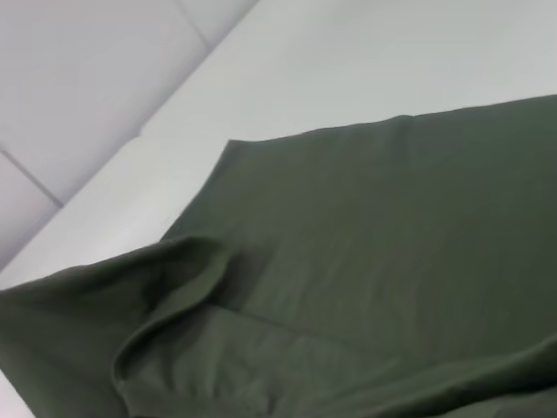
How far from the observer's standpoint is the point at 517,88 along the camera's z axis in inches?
20.45

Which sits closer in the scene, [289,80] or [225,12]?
[289,80]

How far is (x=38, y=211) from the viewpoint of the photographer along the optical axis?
0.948 metres

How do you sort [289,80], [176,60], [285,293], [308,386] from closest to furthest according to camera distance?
[308,386] < [285,293] < [289,80] < [176,60]

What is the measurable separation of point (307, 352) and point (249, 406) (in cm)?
5.4

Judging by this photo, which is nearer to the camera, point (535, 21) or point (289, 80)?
point (535, 21)

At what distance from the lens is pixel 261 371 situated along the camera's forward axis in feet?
1.447

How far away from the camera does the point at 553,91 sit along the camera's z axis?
0.490m

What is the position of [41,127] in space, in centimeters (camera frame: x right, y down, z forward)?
(-35.9, -12.4, 92.9)

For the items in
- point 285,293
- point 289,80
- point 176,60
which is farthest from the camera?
point 176,60

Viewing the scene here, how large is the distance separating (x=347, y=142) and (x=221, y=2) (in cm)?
63.2

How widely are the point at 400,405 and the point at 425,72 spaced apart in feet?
1.238

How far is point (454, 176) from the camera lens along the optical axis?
47.9 centimetres

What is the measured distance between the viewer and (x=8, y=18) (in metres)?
0.875

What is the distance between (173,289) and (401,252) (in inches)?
8.04

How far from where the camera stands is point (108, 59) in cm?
98.5

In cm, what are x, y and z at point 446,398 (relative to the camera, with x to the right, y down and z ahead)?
(9.7, 10.9, 35.0)

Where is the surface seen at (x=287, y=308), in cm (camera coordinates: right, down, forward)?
(0.7, 7.9, 47.8)

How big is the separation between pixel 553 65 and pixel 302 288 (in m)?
0.288

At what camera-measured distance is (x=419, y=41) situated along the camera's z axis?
678 millimetres

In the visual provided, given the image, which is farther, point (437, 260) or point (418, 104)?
point (418, 104)

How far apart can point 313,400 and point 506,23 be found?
426 millimetres

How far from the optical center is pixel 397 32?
72.7cm
